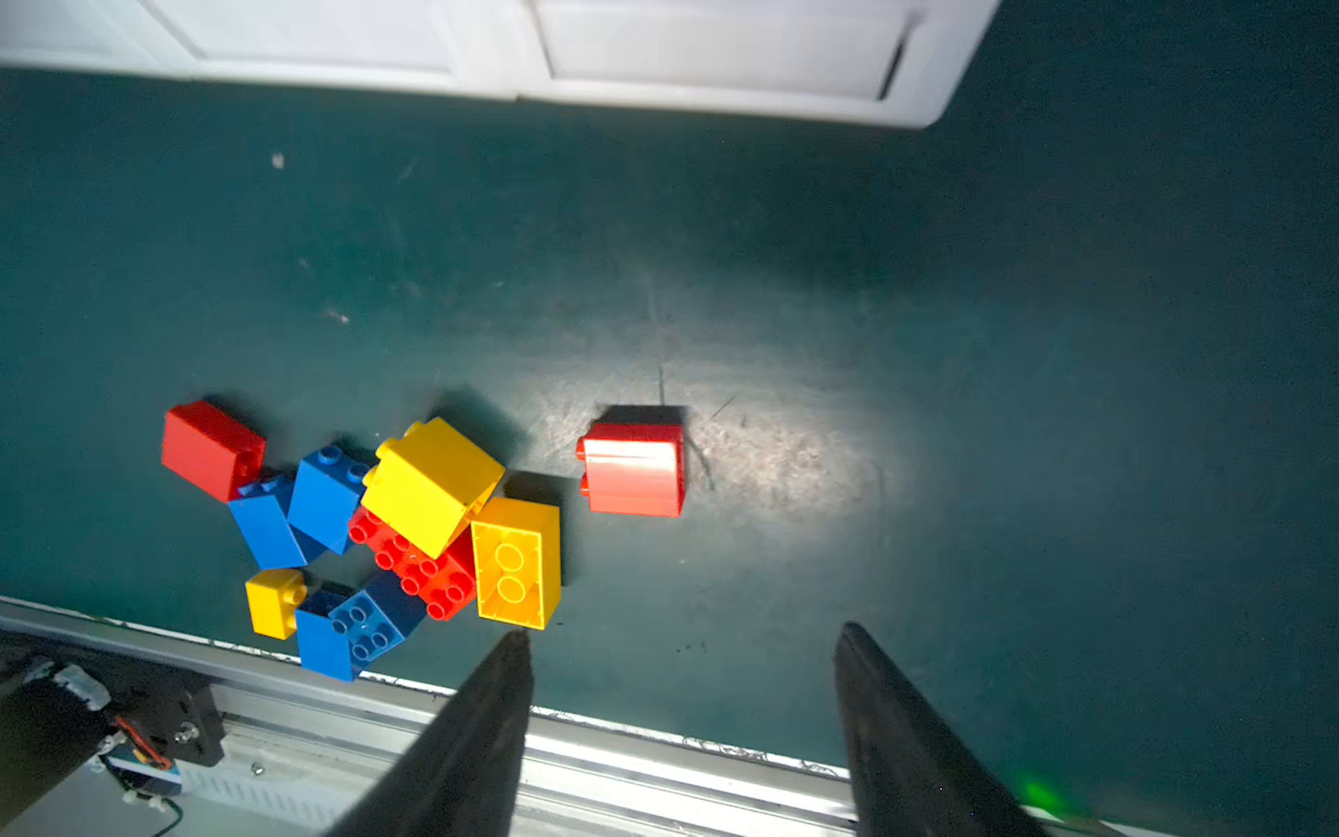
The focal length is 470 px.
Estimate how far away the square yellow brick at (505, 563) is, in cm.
20.7
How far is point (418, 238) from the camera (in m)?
0.191
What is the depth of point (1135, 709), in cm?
19.7
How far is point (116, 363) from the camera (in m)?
0.238
